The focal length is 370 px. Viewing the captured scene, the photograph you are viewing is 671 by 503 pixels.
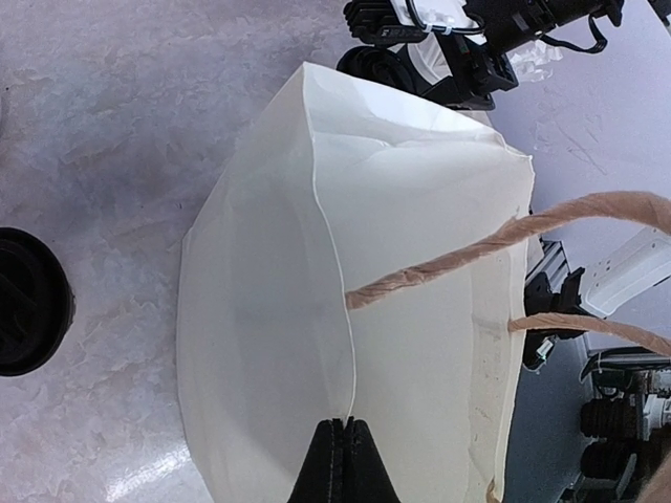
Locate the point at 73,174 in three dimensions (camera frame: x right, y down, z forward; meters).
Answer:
(-0.241, -0.071, 0.275)

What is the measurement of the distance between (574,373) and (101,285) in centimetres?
82.0

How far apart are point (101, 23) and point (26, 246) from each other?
0.296 metres

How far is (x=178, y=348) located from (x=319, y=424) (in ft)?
0.801

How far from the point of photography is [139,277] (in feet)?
0.974

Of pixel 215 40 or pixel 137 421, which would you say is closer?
pixel 137 421

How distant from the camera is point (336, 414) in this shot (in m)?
0.102

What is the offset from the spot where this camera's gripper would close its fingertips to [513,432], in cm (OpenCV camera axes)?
(28.8, 24.4, 41.6)

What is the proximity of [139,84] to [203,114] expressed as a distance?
3.08 inches

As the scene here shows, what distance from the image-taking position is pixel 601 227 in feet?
1.933

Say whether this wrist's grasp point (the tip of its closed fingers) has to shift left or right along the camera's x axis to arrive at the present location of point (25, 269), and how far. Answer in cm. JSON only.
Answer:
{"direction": "left", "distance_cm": 17.7}

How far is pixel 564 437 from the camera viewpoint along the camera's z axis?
1.961 ft

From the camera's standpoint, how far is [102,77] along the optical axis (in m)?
0.296

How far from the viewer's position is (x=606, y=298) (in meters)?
0.395

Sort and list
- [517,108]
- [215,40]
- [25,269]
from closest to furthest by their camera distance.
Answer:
[25,269] → [215,40] → [517,108]

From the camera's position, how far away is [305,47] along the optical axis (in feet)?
1.401

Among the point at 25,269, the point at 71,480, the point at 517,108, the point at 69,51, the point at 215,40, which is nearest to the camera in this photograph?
the point at 25,269

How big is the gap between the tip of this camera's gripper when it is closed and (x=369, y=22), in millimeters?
220

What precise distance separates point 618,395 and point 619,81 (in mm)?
670

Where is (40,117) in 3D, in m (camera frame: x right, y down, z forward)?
(-0.286, -0.129, 0.260)

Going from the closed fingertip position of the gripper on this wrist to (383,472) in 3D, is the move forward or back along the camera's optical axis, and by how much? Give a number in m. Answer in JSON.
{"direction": "back", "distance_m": 0.027}

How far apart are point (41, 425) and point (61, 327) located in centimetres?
15.3

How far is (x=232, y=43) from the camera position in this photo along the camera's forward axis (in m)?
0.375

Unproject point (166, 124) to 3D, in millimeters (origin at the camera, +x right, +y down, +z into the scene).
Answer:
(-169, -127, 327)

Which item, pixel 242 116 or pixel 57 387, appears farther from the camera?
pixel 242 116

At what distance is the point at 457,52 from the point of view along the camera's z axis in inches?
9.09

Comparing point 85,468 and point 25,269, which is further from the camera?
point 85,468
